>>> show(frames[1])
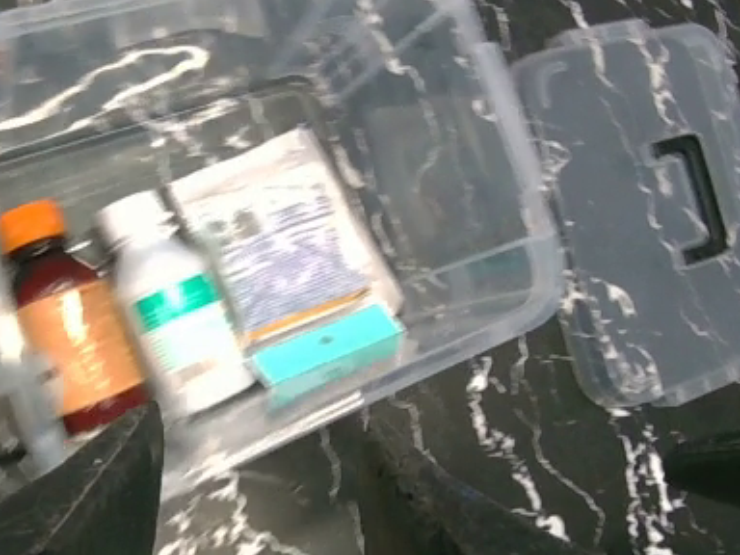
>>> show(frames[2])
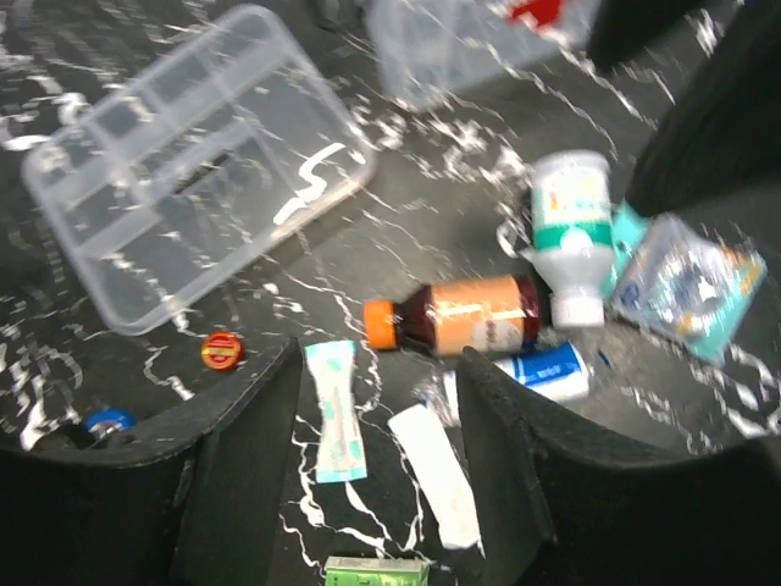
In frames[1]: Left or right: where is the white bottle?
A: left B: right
A: left
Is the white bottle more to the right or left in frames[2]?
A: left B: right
B: right
